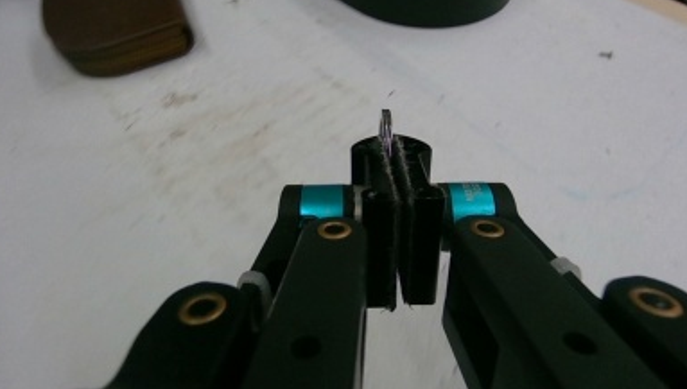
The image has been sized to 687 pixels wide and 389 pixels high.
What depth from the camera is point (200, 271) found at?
0.571ft

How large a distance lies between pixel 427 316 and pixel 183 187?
0.443ft

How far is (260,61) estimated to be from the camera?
0.859ft

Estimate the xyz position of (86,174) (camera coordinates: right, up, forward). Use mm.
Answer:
(-135, 10, 208)

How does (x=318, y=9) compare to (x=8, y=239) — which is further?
(x=318, y=9)

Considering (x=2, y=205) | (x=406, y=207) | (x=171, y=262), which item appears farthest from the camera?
(x=2, y=205)

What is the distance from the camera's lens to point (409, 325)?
15.9 centimetres

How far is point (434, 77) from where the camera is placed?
24.8cm

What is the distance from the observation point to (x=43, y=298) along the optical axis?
0.555 feet

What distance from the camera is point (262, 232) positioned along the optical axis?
18.5cm

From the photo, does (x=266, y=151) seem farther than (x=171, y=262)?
Yes

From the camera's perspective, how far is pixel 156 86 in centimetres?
24.9

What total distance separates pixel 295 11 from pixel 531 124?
193 mm

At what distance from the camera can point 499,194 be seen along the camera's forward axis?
0.302 feet

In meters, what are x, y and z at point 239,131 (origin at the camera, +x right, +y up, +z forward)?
(-0.059, 0.036, 0.223)

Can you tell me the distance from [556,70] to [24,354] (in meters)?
0.318

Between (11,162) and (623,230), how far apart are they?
1.044 feet

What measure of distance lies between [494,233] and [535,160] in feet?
0.503

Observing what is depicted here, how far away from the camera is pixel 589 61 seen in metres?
0.257

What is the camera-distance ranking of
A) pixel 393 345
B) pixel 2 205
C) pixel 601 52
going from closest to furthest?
pixel 393 345
pixel 2 205
pixel 601 52

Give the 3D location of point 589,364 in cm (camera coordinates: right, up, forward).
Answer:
(3.1, -2.2, 4.8)

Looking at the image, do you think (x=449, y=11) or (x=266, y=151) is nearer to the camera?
(x=266, y=151)

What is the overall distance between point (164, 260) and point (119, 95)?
0.128 meters
